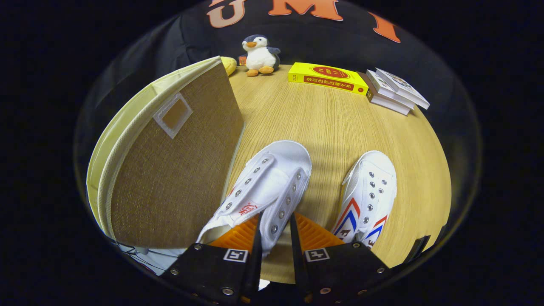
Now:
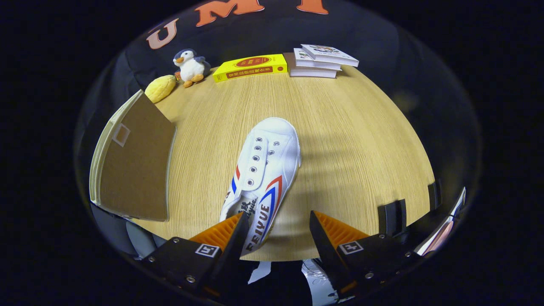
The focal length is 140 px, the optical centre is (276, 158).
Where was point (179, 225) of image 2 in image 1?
hidden
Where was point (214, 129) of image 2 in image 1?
[299, 140]
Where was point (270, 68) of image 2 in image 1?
[351, 86]
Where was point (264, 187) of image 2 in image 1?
[374, 230]
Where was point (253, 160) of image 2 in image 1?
[373, 200]
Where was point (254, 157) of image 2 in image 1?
[373, 198]
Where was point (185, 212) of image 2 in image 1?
hidden
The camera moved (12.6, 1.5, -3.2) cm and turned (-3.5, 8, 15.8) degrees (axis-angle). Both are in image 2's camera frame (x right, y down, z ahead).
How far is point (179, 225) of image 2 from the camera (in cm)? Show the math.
Match in image 1: hidden, so can't triangulate
Depth by eye ≈ 17.7 cm
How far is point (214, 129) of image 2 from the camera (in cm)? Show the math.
Match in image 1: (299, 140)
Lens distortion: too large to triangulate
Depth by eye ≈ 27.2 cm
